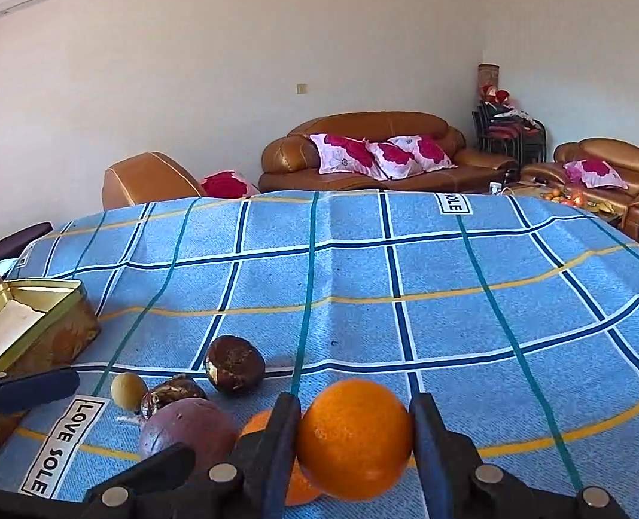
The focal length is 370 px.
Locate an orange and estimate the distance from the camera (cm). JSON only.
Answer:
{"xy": [355, 439], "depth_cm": 9.3}

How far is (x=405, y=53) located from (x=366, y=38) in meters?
0.48

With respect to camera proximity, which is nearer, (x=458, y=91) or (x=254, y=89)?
(x=254, y=89)

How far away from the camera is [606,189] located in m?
2.34

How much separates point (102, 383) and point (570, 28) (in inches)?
179.43

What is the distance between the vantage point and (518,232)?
34.5 cm

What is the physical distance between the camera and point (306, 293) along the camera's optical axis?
326 millimetres

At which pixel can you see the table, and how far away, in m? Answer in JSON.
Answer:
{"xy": [527, 315], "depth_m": 0.250}

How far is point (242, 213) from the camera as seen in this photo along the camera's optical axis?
405 millimetres

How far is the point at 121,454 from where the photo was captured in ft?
0.58

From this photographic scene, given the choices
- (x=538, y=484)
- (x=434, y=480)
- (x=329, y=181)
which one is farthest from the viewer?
(x=329, y=181)

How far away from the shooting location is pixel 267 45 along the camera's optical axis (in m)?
2.49

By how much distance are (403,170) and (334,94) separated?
100.9cm

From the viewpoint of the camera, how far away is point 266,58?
2.53 meters

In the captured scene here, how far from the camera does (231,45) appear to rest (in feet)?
7.73

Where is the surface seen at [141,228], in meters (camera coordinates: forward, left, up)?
(0.435, 0.229, 0.046)

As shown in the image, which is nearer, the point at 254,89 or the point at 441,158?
the point at 254,89

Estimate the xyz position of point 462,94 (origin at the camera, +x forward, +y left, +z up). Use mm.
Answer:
(3709, -1575, 1958)

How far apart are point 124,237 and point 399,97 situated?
3.40 metres
